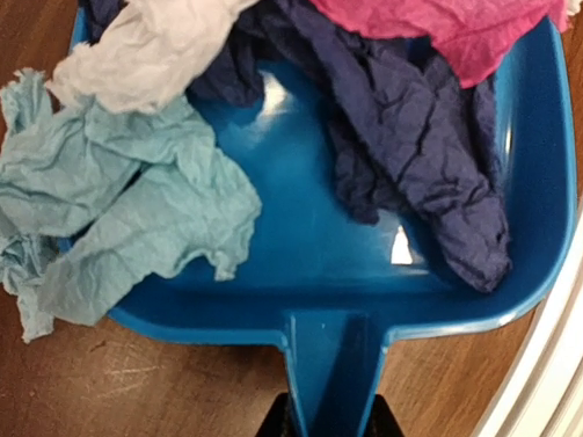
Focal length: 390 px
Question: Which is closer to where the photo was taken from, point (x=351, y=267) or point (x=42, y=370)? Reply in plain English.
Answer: Point (x=351, y=267).

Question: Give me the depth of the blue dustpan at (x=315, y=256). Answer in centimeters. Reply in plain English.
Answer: About 9.3 centimeters.

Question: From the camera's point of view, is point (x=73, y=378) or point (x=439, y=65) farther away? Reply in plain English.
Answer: That would be point (x=73, y=378).

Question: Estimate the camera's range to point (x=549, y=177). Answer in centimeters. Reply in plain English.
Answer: It's 8.1 centimeters away.

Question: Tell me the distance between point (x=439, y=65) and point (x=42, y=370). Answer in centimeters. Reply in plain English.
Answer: It's about 15.6 centimeters.

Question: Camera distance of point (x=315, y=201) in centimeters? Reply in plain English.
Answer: 9.2 centimeters, roughly.

